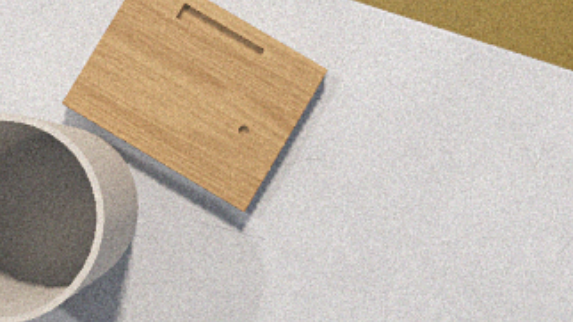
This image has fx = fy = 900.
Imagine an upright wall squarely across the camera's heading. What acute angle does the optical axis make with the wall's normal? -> 88 deg
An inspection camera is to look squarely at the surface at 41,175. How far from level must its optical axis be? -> 90 deg
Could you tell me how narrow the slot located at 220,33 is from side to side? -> 0.9 centimeters
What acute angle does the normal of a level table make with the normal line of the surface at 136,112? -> 0 deg
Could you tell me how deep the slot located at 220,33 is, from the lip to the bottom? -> 0.4 centimeters
